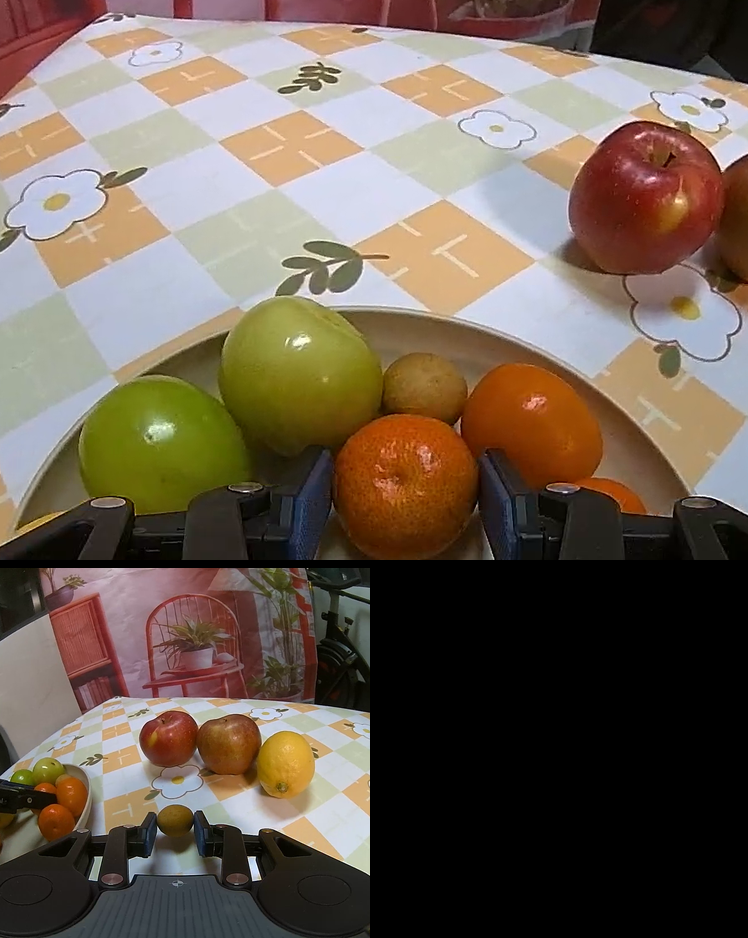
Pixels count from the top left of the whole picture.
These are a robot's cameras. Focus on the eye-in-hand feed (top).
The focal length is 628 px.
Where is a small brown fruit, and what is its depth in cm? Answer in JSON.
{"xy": [423, 386], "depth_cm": 17.7}
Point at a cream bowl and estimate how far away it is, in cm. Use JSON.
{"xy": [637, 445], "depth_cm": 17.4}
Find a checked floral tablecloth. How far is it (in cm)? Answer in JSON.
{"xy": [264, 142], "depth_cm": 31.4}
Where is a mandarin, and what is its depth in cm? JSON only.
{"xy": [405, 484], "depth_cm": 14.1}
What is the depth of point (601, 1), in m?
1.259
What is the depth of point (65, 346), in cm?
21.6
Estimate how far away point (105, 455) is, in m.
0.140
